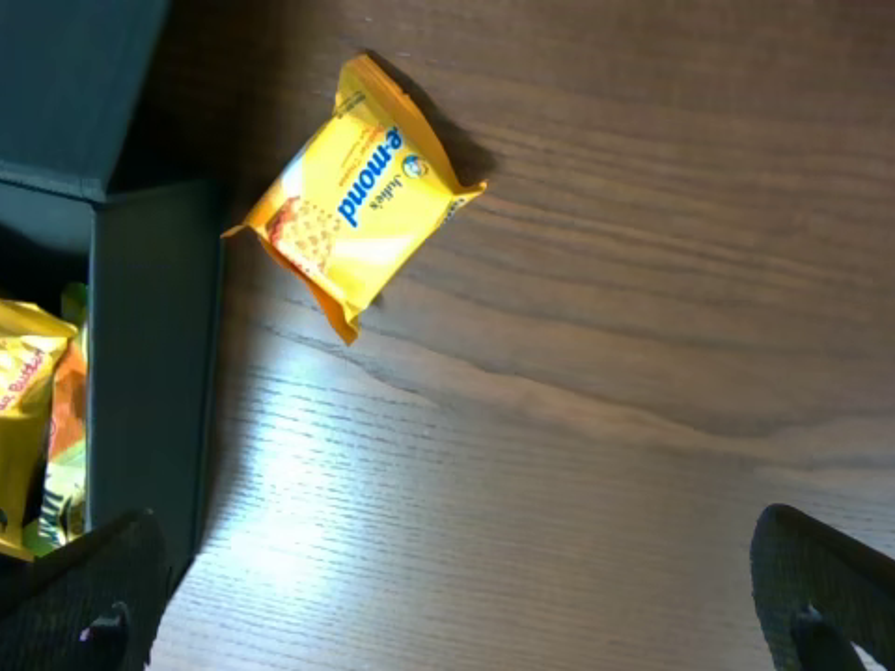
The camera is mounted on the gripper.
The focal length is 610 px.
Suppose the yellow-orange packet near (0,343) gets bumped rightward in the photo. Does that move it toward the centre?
yes

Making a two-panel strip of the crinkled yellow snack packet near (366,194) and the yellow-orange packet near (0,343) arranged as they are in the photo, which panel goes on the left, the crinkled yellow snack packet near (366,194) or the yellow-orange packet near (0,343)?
the yellow-orange packet

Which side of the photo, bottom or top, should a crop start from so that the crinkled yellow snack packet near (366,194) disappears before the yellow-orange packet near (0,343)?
top

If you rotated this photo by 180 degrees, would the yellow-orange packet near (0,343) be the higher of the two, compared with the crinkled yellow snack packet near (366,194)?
yes

